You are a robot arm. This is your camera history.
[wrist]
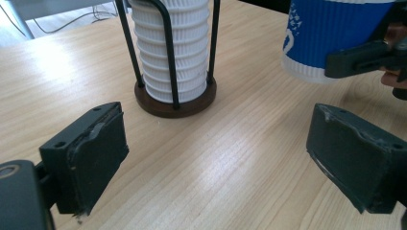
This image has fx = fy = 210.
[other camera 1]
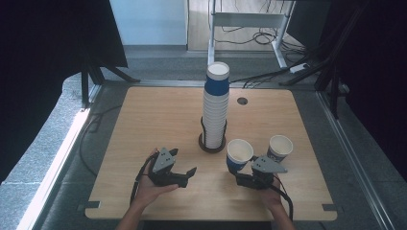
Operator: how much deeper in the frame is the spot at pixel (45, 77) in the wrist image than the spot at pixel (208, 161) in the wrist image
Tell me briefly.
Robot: Approximately 9.3 cm.
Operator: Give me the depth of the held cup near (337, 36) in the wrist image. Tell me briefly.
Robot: 15.9 cm or so.
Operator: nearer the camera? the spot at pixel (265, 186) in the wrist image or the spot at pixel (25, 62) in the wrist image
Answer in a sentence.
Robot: That would be the spot at pixel (265, 186) in the wrist image.
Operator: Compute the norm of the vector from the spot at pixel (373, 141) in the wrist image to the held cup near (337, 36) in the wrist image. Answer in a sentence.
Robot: The distance is about 12.8 cm.
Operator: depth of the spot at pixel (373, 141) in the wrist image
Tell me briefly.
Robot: Estimated at 6.4 cm.
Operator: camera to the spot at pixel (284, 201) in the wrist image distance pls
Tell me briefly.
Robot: 17.6 cm.
